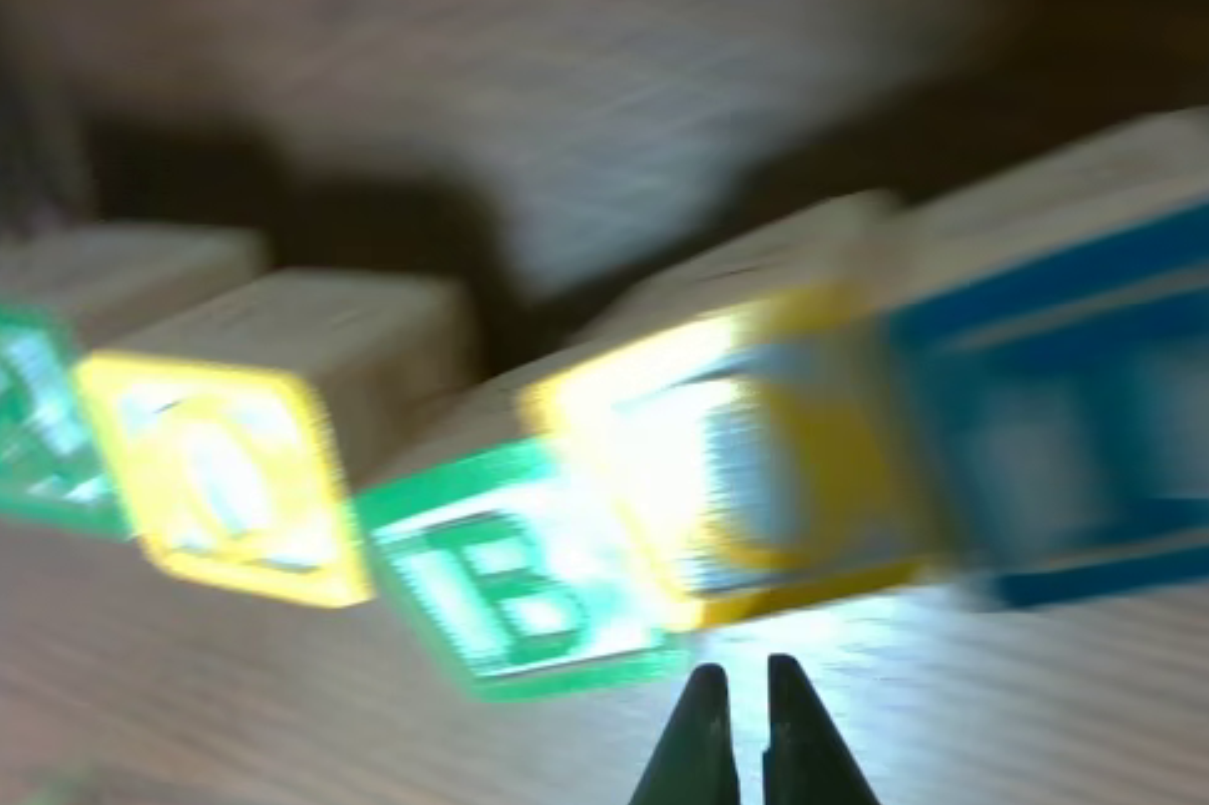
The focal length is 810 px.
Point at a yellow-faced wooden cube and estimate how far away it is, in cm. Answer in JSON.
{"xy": [267, 395], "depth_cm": 7.9}
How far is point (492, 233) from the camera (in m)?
0.10
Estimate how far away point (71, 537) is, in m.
0.16
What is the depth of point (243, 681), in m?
0.16
